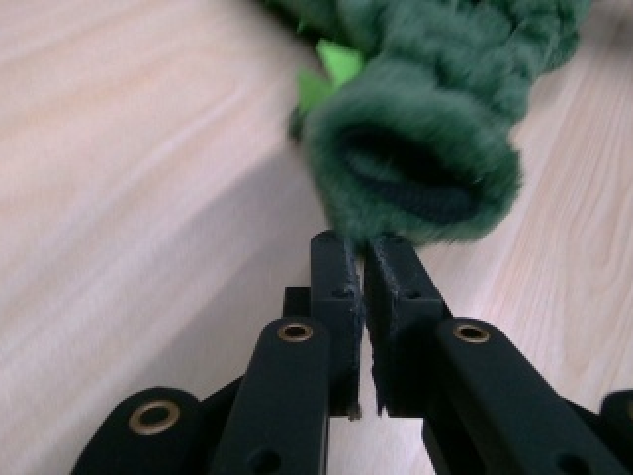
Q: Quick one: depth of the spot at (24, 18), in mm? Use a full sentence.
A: The range from the camera to the spot at (24, 18) is 161 millimetres.
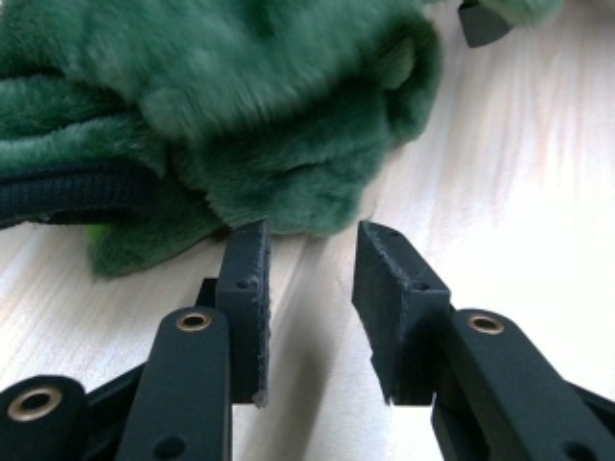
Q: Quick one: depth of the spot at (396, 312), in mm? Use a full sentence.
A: The range from the camera to the spot at (396, 312) is 77 millimetres.
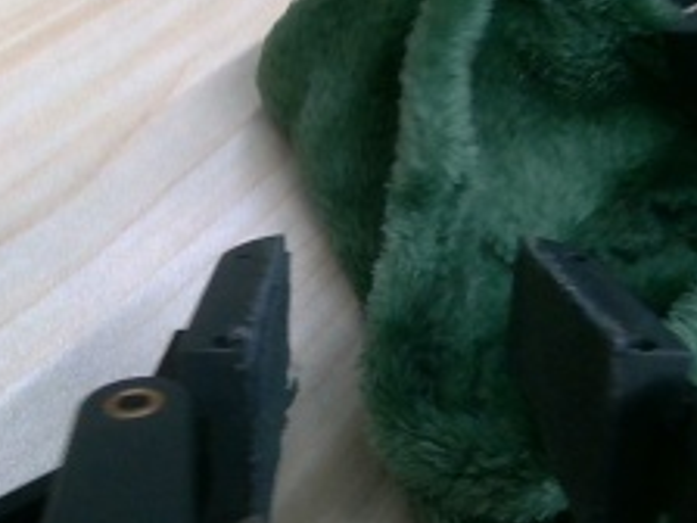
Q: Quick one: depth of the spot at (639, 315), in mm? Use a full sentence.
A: The range from the camera to the spot at (639, 315) is 78 millimetres.
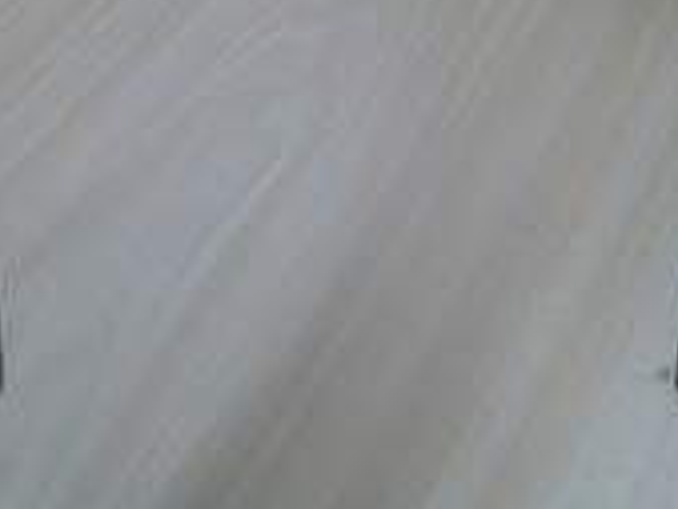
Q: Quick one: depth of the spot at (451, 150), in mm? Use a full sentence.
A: The range from the camera to the spot at (451, 150) is 261 millimetres.
